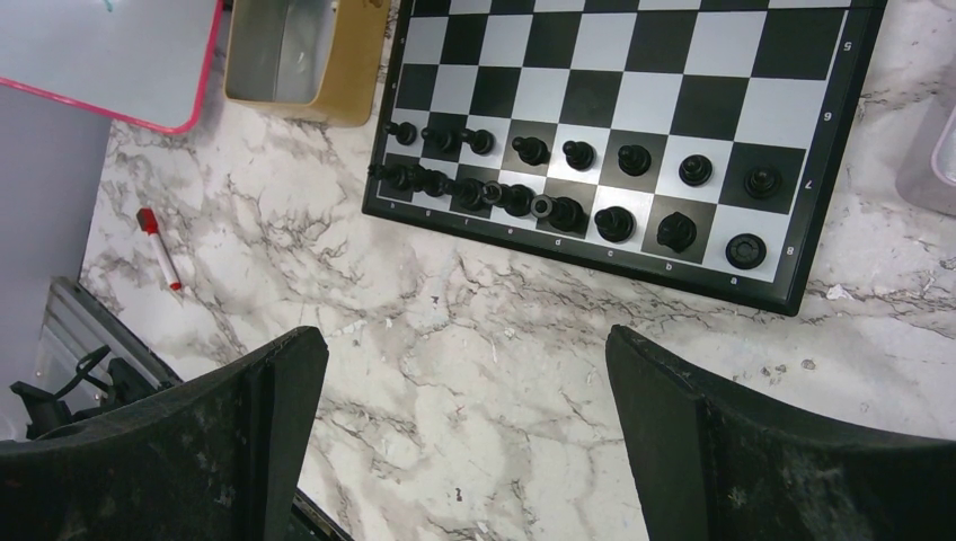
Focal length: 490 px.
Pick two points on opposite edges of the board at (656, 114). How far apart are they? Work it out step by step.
Physical size ≈ 28.1 cm
Edge pixels: (392, 51), (840, 159)
Size in the image = √((840 − 392)² + (159 − 51)²) = 461 px
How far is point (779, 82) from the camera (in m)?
0.23
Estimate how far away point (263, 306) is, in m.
0.44
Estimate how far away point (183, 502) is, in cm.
8.0
